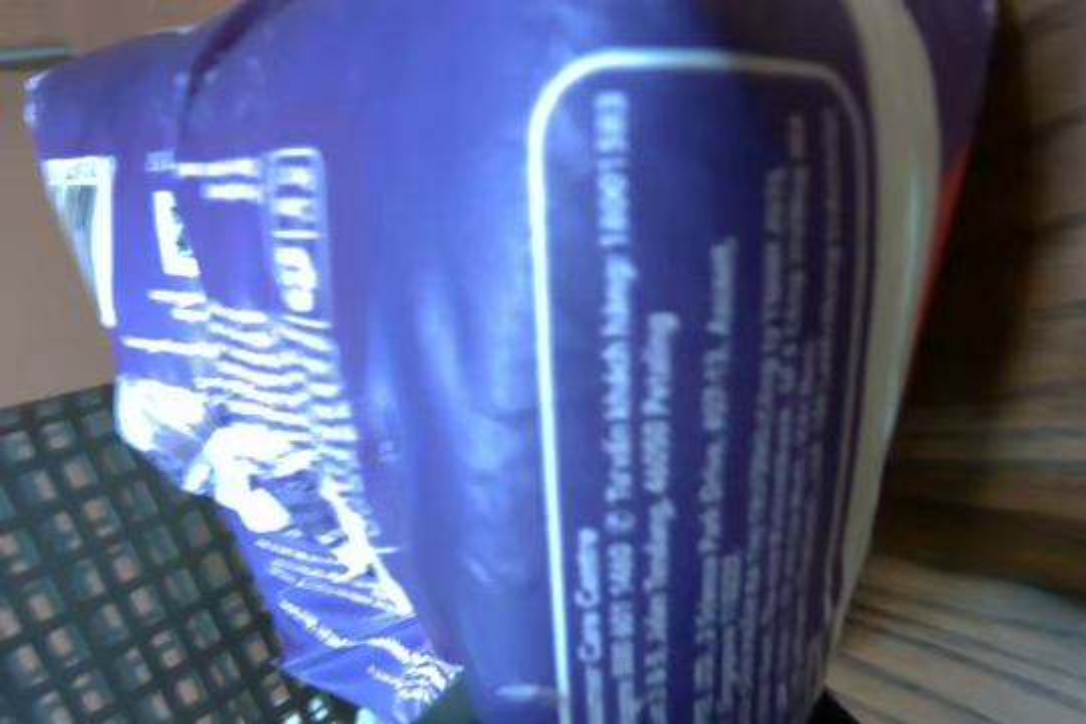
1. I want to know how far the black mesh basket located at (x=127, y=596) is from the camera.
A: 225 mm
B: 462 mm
B
